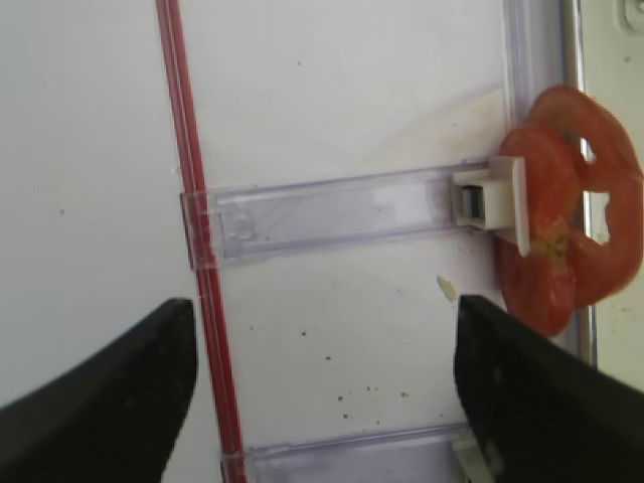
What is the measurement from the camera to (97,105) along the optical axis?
23.9cm

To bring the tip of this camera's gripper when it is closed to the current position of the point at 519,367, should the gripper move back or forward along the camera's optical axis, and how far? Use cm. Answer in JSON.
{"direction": "back", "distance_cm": 3.4}

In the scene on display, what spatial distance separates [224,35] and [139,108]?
54 millimetres

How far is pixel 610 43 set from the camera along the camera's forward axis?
241 millimetres

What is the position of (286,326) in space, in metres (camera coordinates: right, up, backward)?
(-0.019, -0.056, -0.257)

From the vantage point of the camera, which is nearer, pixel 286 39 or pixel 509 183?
pixel 509 183

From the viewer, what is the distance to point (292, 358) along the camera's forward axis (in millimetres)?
260

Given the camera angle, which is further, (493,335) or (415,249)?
(415,249)

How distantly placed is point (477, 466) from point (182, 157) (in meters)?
0.209

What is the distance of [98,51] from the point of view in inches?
9.31

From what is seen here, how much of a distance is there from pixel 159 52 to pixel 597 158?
197 mm

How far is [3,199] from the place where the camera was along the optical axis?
0.243 metres

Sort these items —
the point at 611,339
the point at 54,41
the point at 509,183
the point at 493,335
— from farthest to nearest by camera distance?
1. the point at 611,339
2. the point at 54,41
3. the point at 509,183
4. the point at 493,335

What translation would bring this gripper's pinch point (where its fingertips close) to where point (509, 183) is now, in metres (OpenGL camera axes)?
(0.076, 0.042, -0.084)

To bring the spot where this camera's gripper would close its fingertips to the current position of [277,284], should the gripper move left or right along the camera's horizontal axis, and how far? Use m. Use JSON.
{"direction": "left", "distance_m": 0.025}

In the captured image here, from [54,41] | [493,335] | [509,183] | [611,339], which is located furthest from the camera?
[611,339]

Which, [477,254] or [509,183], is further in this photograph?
[477,254]

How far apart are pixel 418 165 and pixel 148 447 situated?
189 mm

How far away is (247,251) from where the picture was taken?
9.88 inches

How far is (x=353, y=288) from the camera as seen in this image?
0.839 feet

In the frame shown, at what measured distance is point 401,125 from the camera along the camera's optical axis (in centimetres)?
24.6

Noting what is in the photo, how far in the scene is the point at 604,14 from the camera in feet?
0.786

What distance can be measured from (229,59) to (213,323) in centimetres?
13.2

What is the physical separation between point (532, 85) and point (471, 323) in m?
0.179

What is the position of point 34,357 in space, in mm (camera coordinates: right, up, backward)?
(-148, -71, -254)

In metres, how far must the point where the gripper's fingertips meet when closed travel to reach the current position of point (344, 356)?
0.147

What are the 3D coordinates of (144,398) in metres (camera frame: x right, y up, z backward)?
(-0.033, -0.033, -0.090)
